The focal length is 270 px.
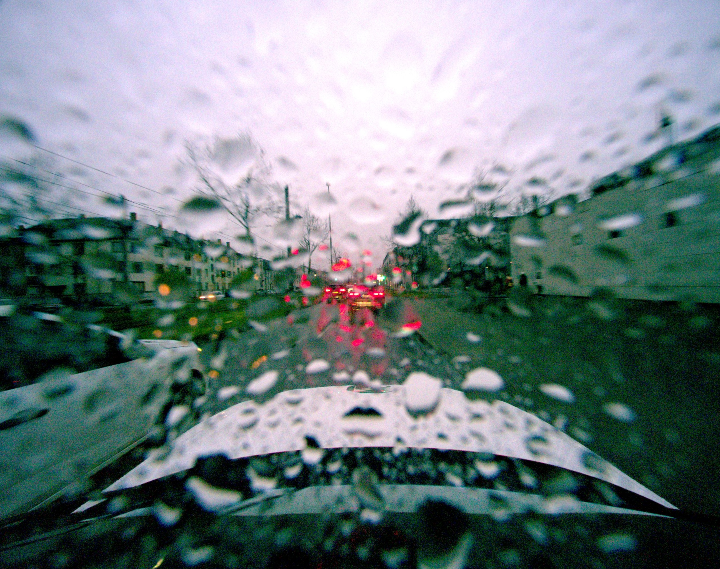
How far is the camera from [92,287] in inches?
1653

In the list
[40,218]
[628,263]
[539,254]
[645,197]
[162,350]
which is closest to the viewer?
[162,350]

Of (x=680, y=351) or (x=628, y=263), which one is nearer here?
(x=680, y=351)

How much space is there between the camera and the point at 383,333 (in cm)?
1261

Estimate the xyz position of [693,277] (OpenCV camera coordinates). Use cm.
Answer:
(1257, -19, 1032)

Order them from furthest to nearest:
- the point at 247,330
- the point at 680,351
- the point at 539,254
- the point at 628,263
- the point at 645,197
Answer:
the point at 539,254 → the point at 628,263 → the point at 645,197 → the point at 247,330 → the point at 680,351

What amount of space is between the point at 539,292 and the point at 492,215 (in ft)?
26.7

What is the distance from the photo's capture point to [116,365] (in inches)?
84.7

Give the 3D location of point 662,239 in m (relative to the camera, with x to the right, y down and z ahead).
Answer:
(12.52, -1.79, 11.35)

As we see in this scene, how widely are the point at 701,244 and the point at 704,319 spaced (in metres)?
4.83

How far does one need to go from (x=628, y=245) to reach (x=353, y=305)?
43.9ft

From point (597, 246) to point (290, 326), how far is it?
644 inches

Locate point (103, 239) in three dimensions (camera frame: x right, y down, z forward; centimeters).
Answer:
(-4088, -668, 4211)

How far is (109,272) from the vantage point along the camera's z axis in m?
41.9

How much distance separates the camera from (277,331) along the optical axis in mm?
9030

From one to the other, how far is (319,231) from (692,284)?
78.4ft

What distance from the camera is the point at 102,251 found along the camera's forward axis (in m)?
42.0

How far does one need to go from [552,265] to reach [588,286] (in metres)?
3.12

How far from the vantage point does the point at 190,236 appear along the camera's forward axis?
88.3ft

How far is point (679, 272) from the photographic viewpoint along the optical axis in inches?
422

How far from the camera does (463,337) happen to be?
6.99 meters

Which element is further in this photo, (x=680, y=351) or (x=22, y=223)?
(x=22, y=223)
